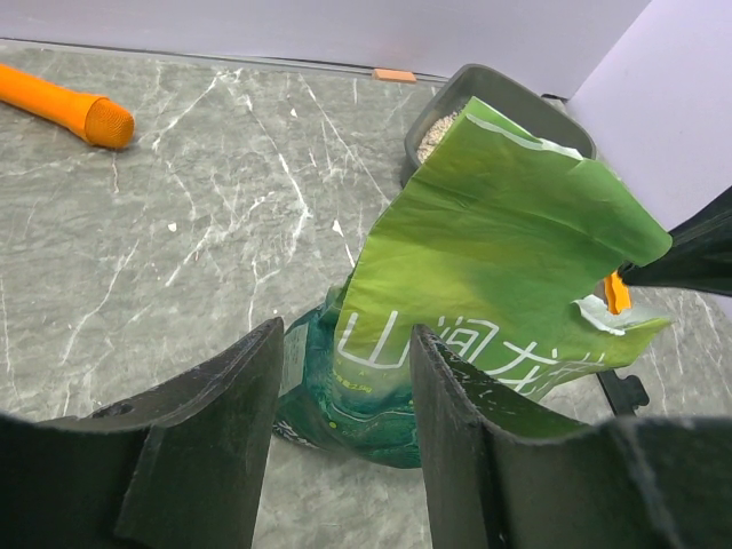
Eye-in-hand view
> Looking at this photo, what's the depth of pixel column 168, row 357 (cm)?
37.8 centimetres
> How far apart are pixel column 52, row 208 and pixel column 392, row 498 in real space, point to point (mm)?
406 millimetres
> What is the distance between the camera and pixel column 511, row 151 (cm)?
14.9 centimetres
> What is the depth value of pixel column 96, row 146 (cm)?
46.7 centimetres
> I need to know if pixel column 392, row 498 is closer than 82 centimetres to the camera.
yes
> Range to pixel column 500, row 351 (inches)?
9.9 inches
